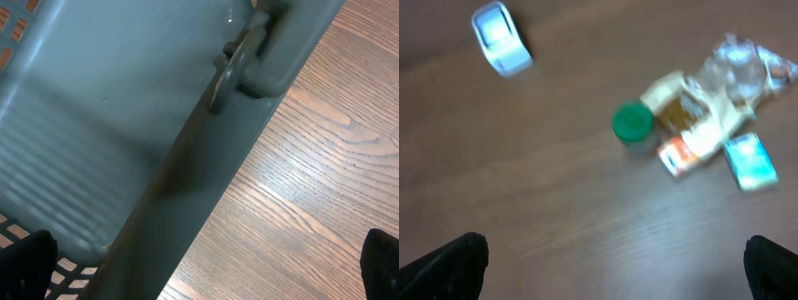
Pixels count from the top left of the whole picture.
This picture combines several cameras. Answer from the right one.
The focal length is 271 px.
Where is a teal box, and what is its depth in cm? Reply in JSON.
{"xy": [752, 161], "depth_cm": 39.7}
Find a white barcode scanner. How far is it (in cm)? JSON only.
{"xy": [500, 37], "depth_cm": 59.5}
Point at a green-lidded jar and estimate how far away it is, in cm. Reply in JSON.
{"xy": [632, 126], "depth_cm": 41.0}
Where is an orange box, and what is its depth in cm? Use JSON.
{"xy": [685, 156], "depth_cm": 42.4}
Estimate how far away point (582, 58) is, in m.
0.597
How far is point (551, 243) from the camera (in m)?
0.473
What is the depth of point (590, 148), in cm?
51.5
